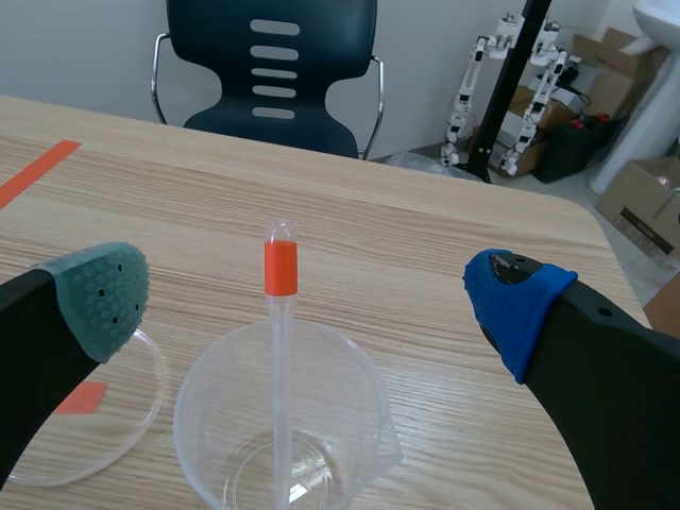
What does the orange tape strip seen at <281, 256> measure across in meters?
0.012 m
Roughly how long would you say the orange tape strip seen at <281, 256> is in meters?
0.022 m
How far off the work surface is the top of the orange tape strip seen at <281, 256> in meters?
0.128 m
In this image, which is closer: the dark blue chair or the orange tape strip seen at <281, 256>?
the orange tape strip
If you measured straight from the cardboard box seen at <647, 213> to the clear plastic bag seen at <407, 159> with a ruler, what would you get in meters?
0.976 m
